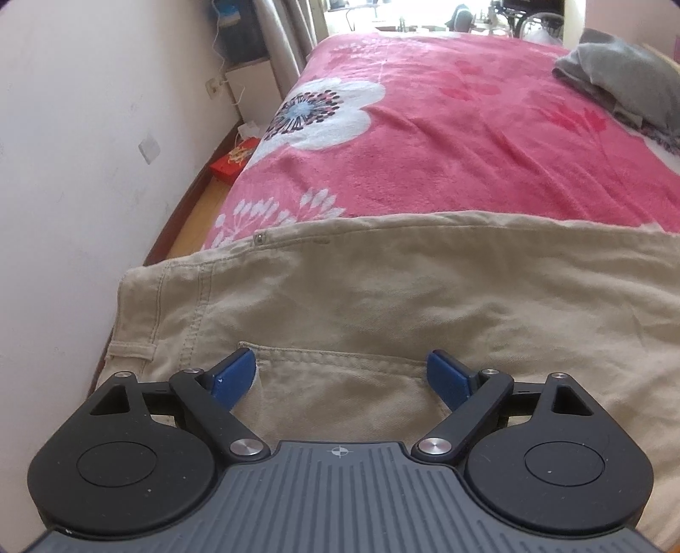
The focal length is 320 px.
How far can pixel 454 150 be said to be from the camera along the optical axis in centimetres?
27.0

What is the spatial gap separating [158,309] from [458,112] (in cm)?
35.9

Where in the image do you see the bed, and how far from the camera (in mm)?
(468,141), 279 mm

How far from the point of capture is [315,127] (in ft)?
1.141

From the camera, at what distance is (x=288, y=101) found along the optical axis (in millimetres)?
433

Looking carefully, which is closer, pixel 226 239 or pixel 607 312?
pixel 607 312

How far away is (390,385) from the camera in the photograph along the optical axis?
0.140 metres

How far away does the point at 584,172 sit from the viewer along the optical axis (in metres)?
0.231

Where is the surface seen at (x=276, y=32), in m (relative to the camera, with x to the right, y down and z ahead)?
(-0.294, -1.094, 1.087)

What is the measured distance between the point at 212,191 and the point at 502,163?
3.873 ft

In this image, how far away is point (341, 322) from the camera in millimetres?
161

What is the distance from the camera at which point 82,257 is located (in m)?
0.669

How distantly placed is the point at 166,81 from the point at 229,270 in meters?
1.183

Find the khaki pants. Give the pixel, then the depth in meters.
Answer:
(383, 294), 0.164 meters

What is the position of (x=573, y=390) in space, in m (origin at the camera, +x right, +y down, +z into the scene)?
(0.069, 0.034, 0.071)

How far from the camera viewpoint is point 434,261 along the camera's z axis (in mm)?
167

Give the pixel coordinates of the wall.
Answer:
[64, 170]

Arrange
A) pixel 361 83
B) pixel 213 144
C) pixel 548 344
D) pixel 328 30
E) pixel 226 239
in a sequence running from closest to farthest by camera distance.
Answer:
pixel 548 344 → pixel 226 239 → pixel 361 83 → pixel 213 144 → pixel 328 30

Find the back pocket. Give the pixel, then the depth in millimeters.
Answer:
[340, 383], 144 millimeters

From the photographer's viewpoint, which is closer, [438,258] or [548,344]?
[548,344]

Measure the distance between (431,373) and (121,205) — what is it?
1037mm
